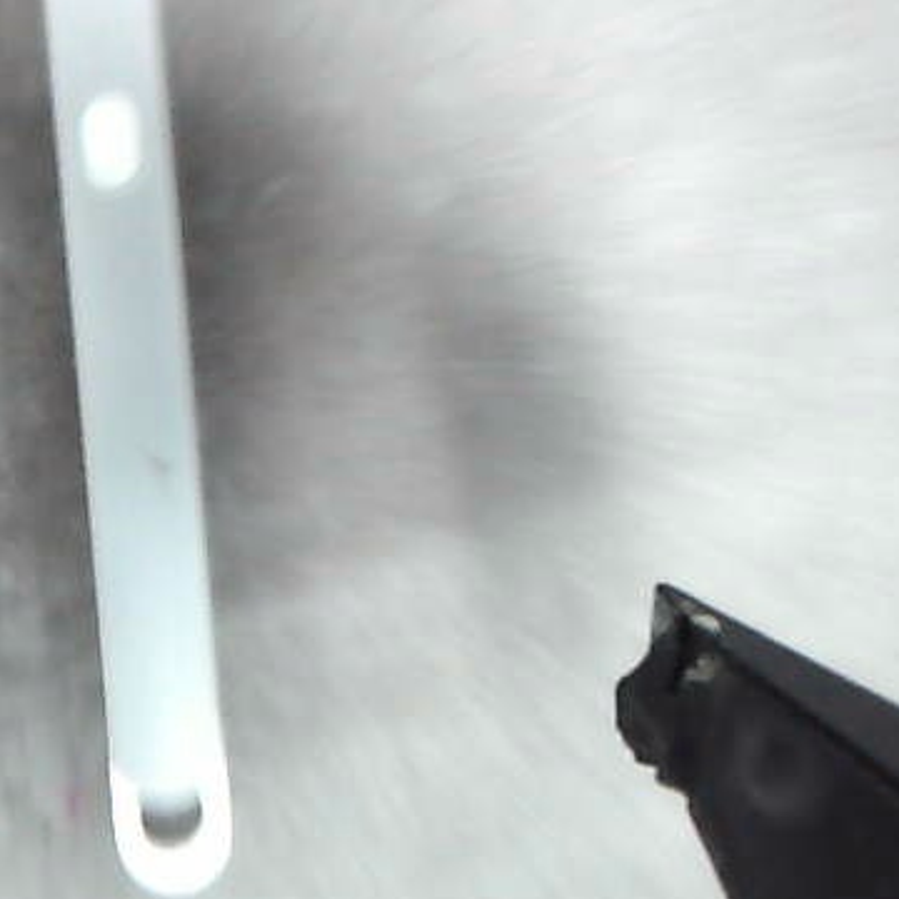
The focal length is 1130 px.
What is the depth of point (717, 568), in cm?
22.1
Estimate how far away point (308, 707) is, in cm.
20.2
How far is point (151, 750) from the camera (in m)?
0.188
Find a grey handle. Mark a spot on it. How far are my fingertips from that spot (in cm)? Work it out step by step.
Where the fingertips would meet: at (292, 627), depth ~ 13.3 cm
Grey handle: at (138, 423), depth ~ 18.9 cm
Forward = object depth - fingertip depth = 18.9 - 13.3 = 5.6 cm
Right of the fingertips ~ -2.6 cm
Down from the fingertips ~ -2.3 cm
Straight-line distance = sqrt(forward**2 + right**2 + down**2) = sqrt(5.6**2 + (-2.6)**2 + (-2.3)**2) = 6.6 cm
